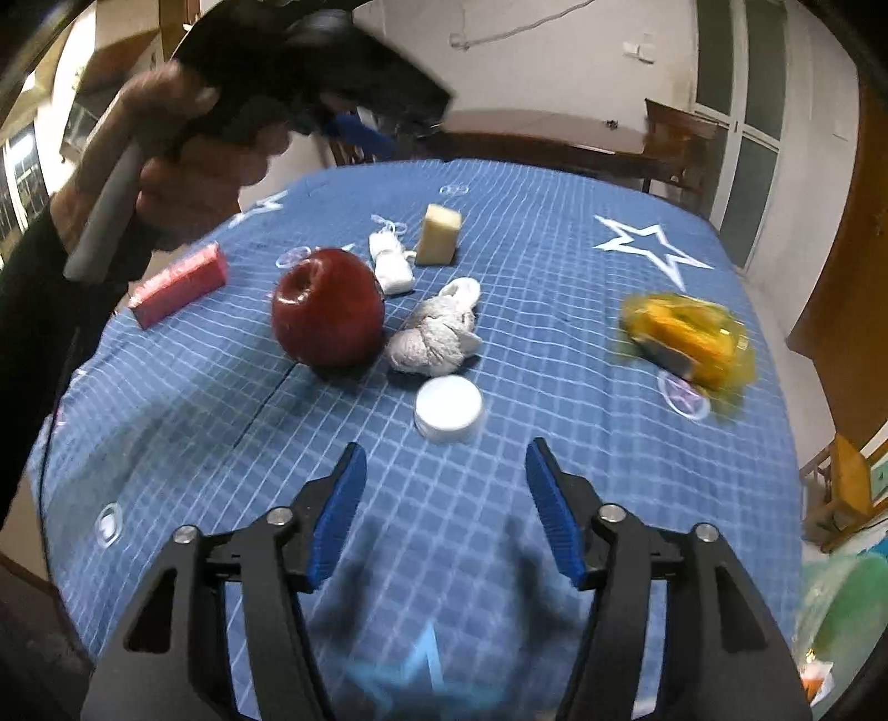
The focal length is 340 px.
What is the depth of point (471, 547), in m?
0.133
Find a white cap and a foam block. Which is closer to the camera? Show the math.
White cap: at (448, 409), depth ≈ 17.0 cm
Foam block: at (439, 234), depth ≈ 26.9 cm
Comparison: 17.0 < 26.9
Closer: white cap
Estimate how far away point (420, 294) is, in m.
0.260
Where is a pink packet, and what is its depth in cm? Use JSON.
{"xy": [181, 284], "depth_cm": 27.0}
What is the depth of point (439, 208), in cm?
27.3
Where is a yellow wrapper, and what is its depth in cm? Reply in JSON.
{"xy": [689, 336], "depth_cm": 17.5}
